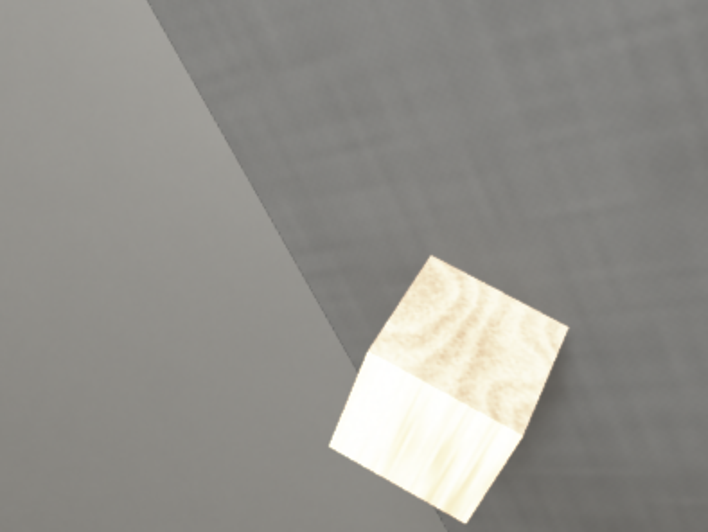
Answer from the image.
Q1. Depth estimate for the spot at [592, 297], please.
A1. 238 millimeters

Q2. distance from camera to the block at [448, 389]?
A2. 222 millimeters

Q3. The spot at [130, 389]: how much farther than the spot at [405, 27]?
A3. 138 millimeters

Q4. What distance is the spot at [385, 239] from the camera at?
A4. 257 millimeters

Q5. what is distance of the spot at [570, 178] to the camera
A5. 221 millimeters

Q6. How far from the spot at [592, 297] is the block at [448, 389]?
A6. 46 millimeters

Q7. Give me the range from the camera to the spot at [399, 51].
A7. 221 millimeters

